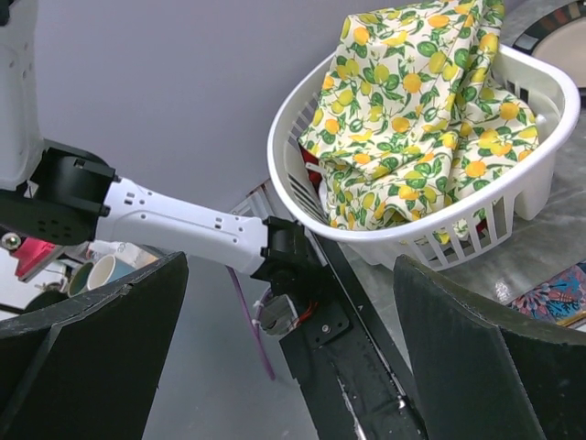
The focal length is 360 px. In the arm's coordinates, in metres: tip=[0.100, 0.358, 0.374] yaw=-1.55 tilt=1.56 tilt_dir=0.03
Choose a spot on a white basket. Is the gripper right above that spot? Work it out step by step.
White basket: pixel (529, 201)
Spot straight below the gripper: (470, 414)
Error right in the image ~ 0.133 m
Error up in the image ~ 0.193 m
Image right, in the arm's axes = (cos(yaw), sin(yaw)) = (cos(-1.55), sin(-1.55)) = (0.021, -1.000)
Image up, in the arm's axes = (-sin(yaw), cos(yaw)) = (1.000, 0.021)
Move = error right * image right + error up * image up = 0.133 * (0.021, -1.000) + 0.193 * (1.000, 0.021) = (0.196, -0.129) m
Target = tip + move = (0.100, 0.358) + (0.196, -0.129) = (0.296, 0.229) m
Distance to move = sqrt(0.196**2 + (-0.129)**2) = 0.235 m
Lined up (within 0.02 m)? 0.235 >= 0.02, so no
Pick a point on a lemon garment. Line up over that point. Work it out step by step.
Lemon garment: pixel (414, 128)
Spot straight below the gripper: (470, 414)
Error right in the image ~ 0.044 m, ignoring height (the point only appears left of the landing spot because of the viewpoint)
Error up in the image ~ 0.302 m
Image right, in the arm's axes = (cos(yaw), sin(yaw)) = (cos(-1.55), sin(-1.55)) = (0.021, -1.000)
Image up, in the arm's axes = (-sin(yaw), cos(yaw)) = (1.000, 0.021)
Move = error right * image right + error up * image up = 0.044 * (0.021, -1.000) + 0.302 * (1.000, 0.021) = (0.303, -0.038) m
Target = tip + move = (0.100, 0.358) + (0.303, -0.038) = (0.403, 0.320) m
Distance to move = sqrt(0.303**2 + (-0.038)**2) = 0.305 m
Lined up before moving (within 0.02 m)? 0.305 >= 0.02, so no
